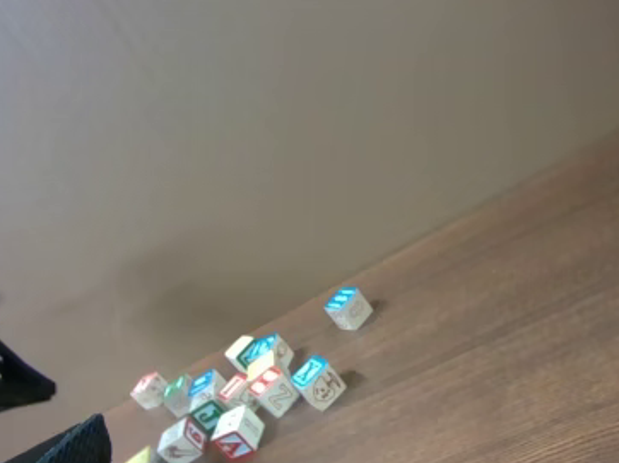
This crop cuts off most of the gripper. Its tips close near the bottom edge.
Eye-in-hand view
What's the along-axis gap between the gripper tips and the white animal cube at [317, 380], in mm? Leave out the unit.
301

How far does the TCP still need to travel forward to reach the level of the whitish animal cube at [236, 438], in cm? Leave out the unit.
28.5

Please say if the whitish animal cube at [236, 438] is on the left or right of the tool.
left

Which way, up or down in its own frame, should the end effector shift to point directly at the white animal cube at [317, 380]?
down

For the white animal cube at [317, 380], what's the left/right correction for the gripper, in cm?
5.2 left

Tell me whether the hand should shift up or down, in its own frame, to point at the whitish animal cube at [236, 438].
down

